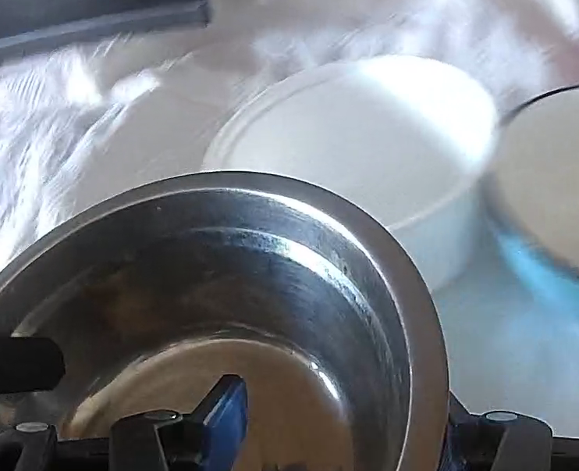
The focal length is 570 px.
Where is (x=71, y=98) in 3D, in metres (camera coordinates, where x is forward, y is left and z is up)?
(0.451, 0.182, 0.114)

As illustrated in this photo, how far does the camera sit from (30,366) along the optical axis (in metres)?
0.158

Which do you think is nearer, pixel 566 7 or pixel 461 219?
pixel 461 219

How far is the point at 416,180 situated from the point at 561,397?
149mm

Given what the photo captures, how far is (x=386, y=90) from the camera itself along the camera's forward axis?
1.062 feet

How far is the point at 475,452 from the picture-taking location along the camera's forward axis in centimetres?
9.1

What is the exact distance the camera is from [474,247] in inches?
11.34

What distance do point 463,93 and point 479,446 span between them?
0.757 ft

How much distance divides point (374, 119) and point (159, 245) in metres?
0.199

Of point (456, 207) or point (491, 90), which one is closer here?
point (456, 207)

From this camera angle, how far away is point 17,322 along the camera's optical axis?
0.165 metres

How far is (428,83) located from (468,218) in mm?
90

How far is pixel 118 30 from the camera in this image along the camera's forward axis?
0.437 m

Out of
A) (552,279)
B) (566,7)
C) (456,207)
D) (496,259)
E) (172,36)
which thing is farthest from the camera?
(172,36)

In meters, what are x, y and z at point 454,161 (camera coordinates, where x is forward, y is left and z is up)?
(0.313, -0.091, 0.042)

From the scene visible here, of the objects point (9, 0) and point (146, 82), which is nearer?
point (146, 82)

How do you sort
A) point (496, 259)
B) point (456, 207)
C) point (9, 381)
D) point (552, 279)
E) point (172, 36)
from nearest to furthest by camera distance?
point (9, 381), point (552, 279), point (456, 207), point (496, 259), point (172, 36)

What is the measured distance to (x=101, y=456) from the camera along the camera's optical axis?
0.272 feet

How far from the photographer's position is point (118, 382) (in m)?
0.167

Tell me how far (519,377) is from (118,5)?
38.9 centimetres

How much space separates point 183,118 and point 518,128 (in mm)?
239

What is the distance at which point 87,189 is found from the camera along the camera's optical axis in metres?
0.377

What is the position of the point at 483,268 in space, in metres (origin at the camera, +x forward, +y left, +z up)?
(0.301, -0.104, -0.017)
